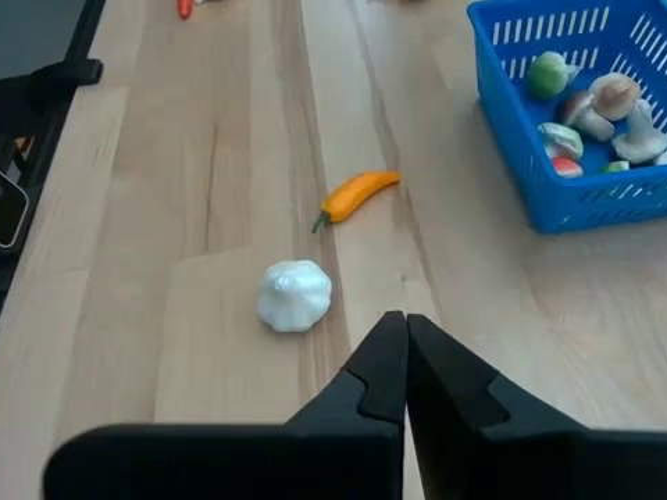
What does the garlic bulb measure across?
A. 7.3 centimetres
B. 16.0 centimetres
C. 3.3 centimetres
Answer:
C
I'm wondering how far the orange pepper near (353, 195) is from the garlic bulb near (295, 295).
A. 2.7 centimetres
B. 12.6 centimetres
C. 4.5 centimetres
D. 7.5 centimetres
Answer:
D
